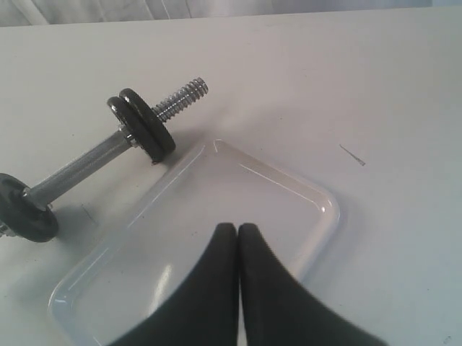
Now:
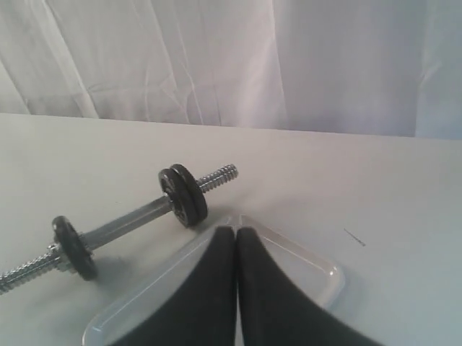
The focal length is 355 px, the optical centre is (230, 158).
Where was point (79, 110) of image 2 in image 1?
[23, 15]
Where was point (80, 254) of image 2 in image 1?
[25, 219]
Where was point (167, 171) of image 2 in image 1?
[115, 101]
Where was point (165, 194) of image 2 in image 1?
[119, 129]
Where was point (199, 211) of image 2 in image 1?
[163, 145]
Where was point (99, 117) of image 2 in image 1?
[48, 22]
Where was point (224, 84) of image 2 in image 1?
out of view
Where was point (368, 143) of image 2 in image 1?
[373, 22]
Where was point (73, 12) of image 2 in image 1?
out of view
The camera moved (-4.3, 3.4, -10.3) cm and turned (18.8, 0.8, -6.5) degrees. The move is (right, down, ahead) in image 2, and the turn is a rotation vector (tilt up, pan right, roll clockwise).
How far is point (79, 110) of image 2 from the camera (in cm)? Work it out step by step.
Match in image 1: (23, 15)
Lens distortion: small
Corrected for the turn = (23, 15) rotated by (-18.8, -0.8, 6.5) degrees = (43, 117)
Shift in x = 43 - 79 = -36 px
Pixels from centre = 43 - 230 = -187 px
Depth = (focal length × move right - pixels from centre × move ahead) / shift = (355 × (-4.3) - (-187) × (-10.3)) / (-36) = (-1526.5 - 1926.1) / (-36) = -3452.6 / (-36) = 95.9 cm
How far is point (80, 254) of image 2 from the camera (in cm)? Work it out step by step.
Match in image 1: (25, 219)
Lens distortion: small
Corrected for the turn = (25, 219) rotated by (-18.8, -0.8, 6.5) degrees = (-18, 324)
Shift in x = -18 - 80 = -98 px
Pixels from centre = -18 - 230 = -248 px
Depth = (focal length × move right - pixels from centre × move ahead) / shift = (355 × (-4.3) - (-248) × (-10.3)) / (-98) = (-1526.5 - 2554.4) / (-98) = -4080.9 / (-98) = 41.6 cm
